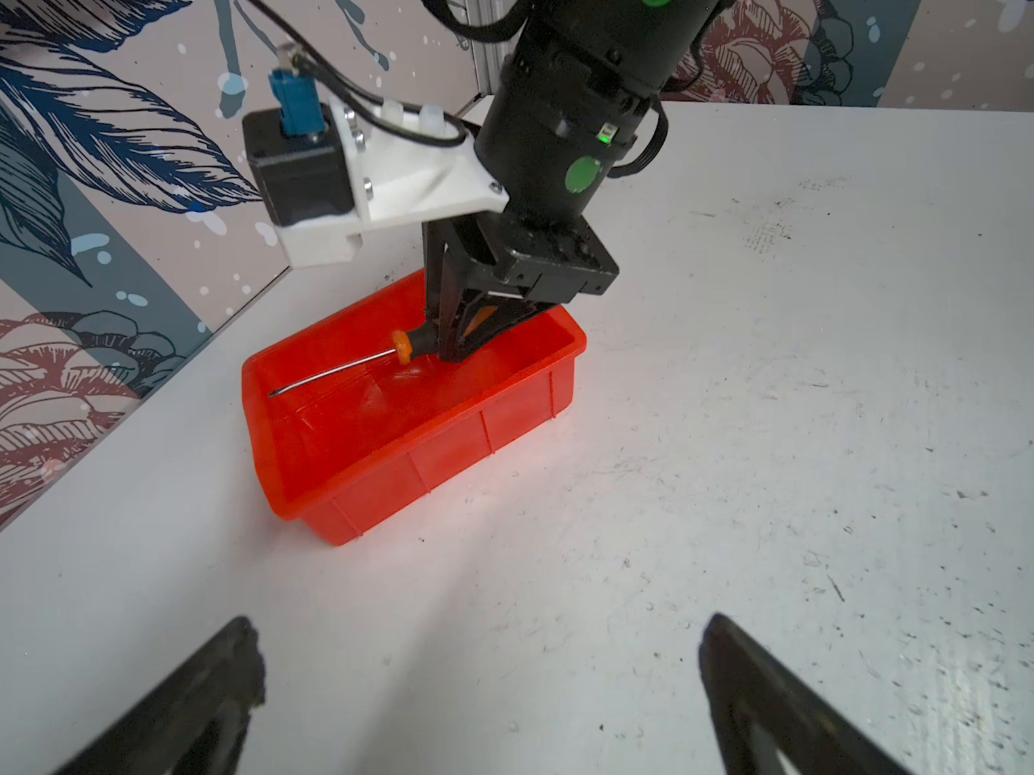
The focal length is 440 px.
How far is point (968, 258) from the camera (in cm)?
31.9
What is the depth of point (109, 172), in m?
0.37
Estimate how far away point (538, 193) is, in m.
0.18
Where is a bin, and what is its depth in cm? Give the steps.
Location: (448, 454)
Edges: (256, 471), (566, 312)
Size in pixels = √((566 - 256)² + (471 - 312)²) = 348 px
True size ≈ 19.9 cm
Depth = focal length · true size / size in pixels = 440 · 19.9 / 348 = 25.2 cm
